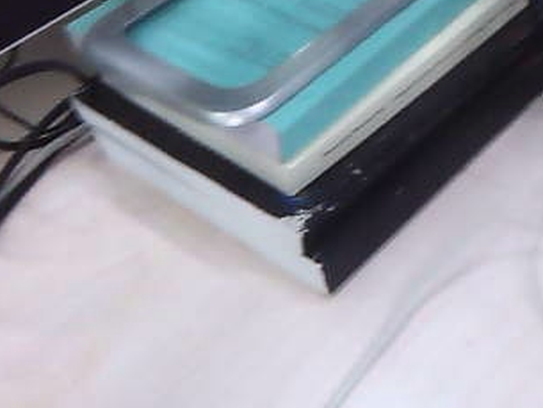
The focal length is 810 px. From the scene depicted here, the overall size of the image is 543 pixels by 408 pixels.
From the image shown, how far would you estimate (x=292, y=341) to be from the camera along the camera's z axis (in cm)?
45.7

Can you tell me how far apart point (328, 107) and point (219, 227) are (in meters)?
0.11

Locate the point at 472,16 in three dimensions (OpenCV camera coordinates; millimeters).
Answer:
(134, -126, 530)

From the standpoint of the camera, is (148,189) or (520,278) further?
(148,189)

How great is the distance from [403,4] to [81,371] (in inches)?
11.27

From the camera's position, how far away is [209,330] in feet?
1.55

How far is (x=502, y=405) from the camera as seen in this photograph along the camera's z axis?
1.331 ft

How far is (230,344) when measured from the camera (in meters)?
0.46

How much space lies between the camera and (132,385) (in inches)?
17.93

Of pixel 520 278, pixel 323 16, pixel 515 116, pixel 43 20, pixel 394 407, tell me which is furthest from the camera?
pixel 515 116

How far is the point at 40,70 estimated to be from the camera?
1.837 feet

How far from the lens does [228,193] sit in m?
0.48

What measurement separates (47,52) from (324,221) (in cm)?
23.3

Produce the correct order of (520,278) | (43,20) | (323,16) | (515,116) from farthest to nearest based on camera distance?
(515,116)
(323,16)
(520,278)
(43,20)

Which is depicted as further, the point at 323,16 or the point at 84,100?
the point at 84,100

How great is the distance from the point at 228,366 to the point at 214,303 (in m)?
0.05

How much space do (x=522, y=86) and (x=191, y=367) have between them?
0.963ft

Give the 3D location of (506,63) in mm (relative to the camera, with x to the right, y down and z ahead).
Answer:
(162, -98, 544)

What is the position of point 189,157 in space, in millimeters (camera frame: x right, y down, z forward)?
(-49, -28, 505)

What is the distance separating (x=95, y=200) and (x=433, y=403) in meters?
0.27

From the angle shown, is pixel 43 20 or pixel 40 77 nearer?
pixel 43 20

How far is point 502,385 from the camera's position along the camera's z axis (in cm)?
41.3

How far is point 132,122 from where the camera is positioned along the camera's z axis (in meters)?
0.53
